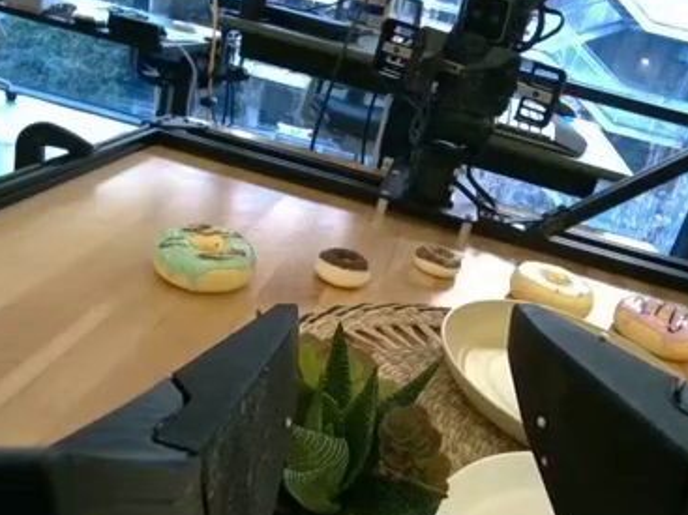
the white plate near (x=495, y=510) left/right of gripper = Right.
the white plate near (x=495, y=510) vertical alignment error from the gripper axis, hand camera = Down by 7 inches.
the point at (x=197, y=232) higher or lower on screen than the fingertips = Higher.
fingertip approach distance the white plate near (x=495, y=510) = 6 inches.
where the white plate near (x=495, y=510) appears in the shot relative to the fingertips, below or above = Below.
